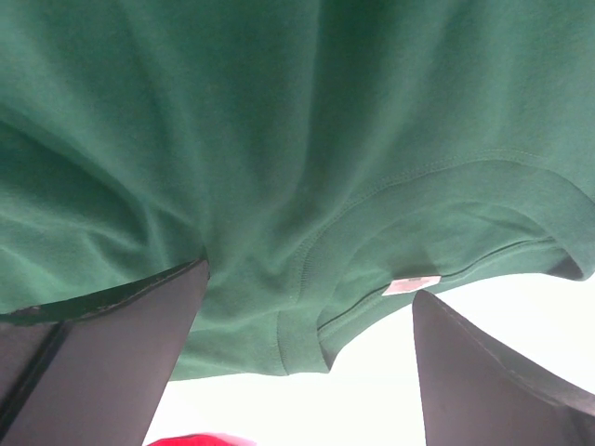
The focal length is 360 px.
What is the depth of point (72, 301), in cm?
8.9
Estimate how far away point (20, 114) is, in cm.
10.6
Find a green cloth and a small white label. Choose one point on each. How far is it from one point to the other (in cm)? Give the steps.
Green cloth: pixel (333, 149), depth ~ 14.0 cm
Small white label: pixel (403, 285), depth ~ 22.3 cm
Offset in the image plane ~ 8.4 cm
Depth offset = 22.3 - 14.0 = 8.3 cm
Total distance = sqrt(offset in the image plane**2 + depth offset**2) = sqrt(8.4**2 + 8.3**2) = 11.8 cm
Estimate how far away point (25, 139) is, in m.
0.11
